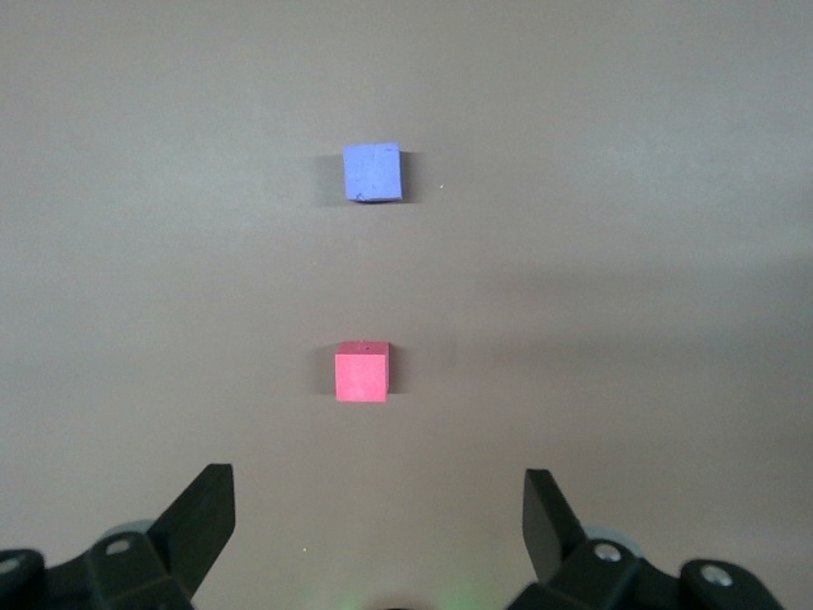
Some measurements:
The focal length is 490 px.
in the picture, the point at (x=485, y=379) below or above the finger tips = above
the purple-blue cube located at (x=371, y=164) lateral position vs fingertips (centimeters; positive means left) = +3
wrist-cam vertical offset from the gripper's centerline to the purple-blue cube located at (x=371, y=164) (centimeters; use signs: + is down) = -19
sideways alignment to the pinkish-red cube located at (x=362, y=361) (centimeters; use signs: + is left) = +5
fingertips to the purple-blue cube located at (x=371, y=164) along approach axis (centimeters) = 40
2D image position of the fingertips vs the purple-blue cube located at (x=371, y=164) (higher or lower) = lower
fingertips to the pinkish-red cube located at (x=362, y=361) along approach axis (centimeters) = 42
